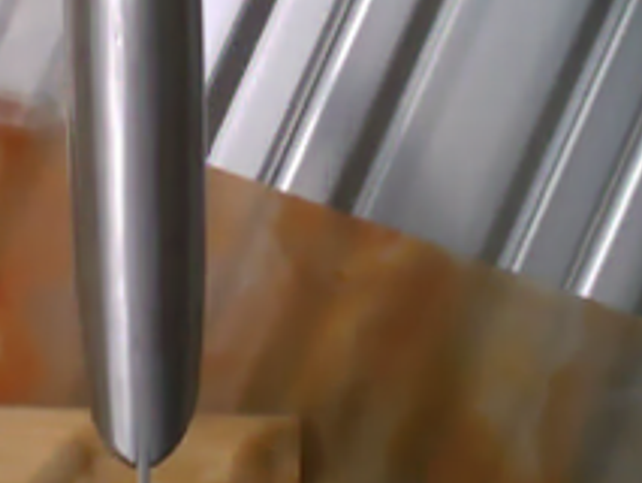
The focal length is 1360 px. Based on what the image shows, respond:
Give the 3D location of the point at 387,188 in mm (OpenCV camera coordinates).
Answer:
(17, -13, 348)

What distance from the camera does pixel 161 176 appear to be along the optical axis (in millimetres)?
153

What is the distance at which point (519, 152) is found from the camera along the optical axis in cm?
35.1

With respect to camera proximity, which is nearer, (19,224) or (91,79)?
(91,79)

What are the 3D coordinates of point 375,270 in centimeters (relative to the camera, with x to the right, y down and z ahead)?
(1.3, 0.7, 34.6)

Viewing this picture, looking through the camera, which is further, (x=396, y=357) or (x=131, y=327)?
(x=396, y=357)

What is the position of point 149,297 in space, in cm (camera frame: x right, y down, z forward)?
(-2.0, 0.6, 15.6)

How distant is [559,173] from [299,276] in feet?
0.231

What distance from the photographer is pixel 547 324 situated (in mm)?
349

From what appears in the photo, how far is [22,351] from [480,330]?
115mm

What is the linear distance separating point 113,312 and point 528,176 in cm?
21.1

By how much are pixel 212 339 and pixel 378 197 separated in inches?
2.18

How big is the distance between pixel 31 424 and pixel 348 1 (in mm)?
132

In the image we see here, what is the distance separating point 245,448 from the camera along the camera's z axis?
0.324 m

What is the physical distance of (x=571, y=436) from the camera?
13.76 inches

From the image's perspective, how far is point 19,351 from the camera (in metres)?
0.338

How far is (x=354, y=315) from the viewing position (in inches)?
13.61

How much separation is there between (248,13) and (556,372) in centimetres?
11.9

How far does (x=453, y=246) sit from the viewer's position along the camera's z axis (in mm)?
349

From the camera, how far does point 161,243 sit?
0.155 metres

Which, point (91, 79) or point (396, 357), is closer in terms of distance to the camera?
point (91, 79)
